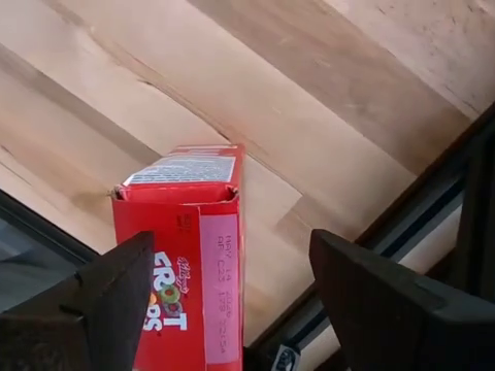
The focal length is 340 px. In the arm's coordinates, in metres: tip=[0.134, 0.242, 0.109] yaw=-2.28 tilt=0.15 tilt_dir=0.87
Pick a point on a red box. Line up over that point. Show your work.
Red box: pixel (185, 247)
Where the gripper would land: (236, 243)
Offset right in the picture ≈ -0.017 m
Offset up in the picture ≈ -0.002 m
Picture right, in the arm's axes = (cos(yaw), sin(yaw)) = (cos(-2.28), sin(-2.28)) = (-0.651, -0.759)
Picture up, in the arm's axes = (-sin(yaw), cos(yaw)) = (0.759, -0.651)
Move = offset right × picture right + offset up × picture up = -0.017 × (-0.651, -0.759) + (-0.002) × (0.759, -0.651) = (0.010, 0.014) m
Target = tip + move = (0.134, 0.242) + (0.010, 0.014) = (0.144, 0.256) m
Distance to move = √(0.010² + 0.014²) = 0.017 m
Lined up to begin with (within 0.02 m)? 0.017 < 0.02, so yes
